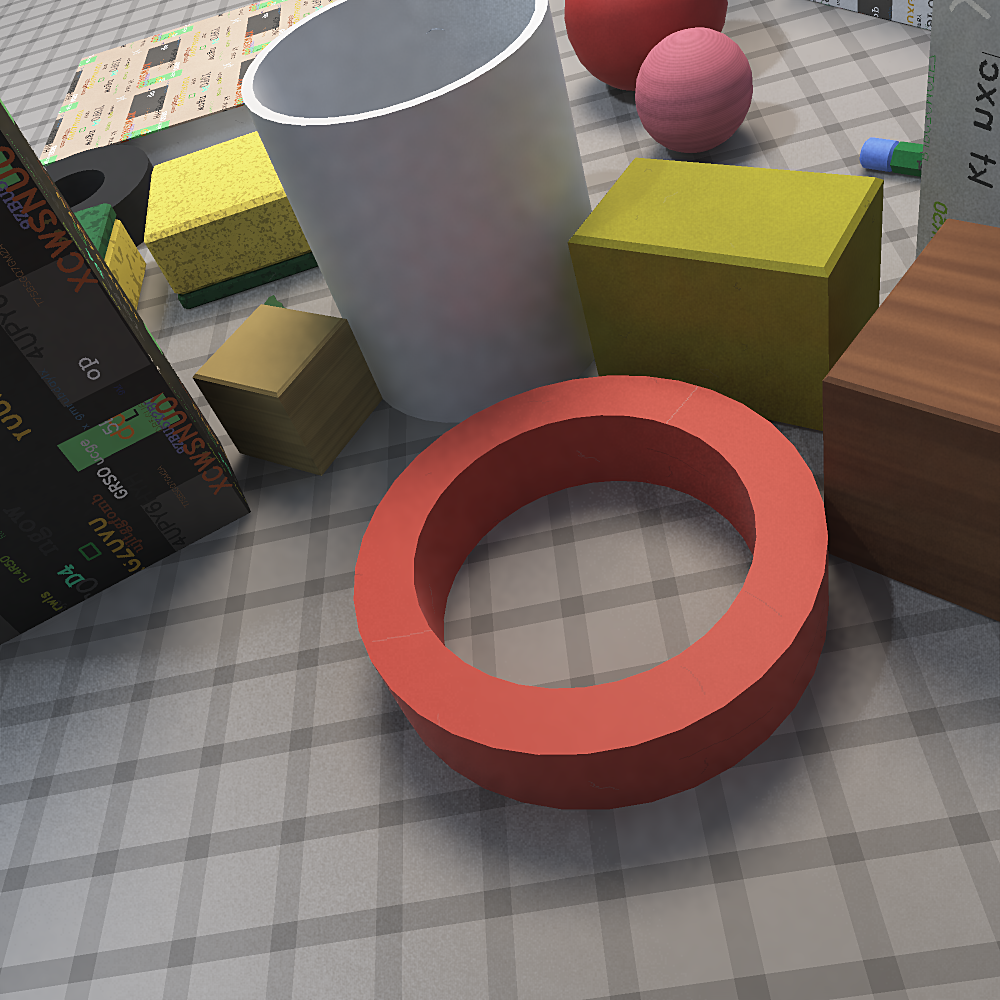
nearest pick (the spot at (x=759, y=156), the cube at (x=290, y=387)): the cube at (x=290, y=387)
measured distance the cube at (x=290, y=387) to the spot at (x=307, y=299): 9.4 cm
viewer distance to the block at (x=731, y=278): 23.1 cm
the mug at (x=434, y=190) vs the ball at (x=694, y=90) nearer: the mug
the spot at (x=671, y=772) compared to the spot at (x=219, y=171), nearer: the spot at (x=671, y=772)
